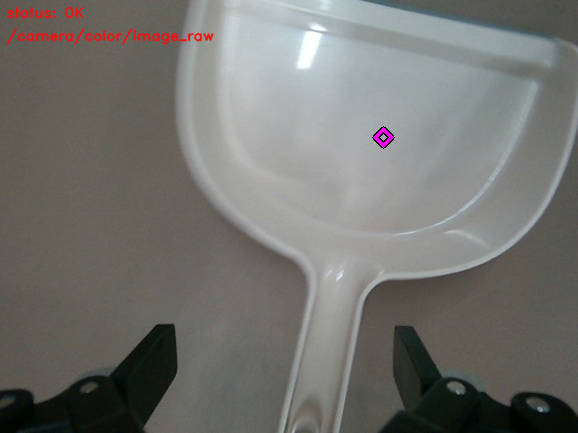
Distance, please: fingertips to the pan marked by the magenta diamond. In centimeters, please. 14.9 centimeters
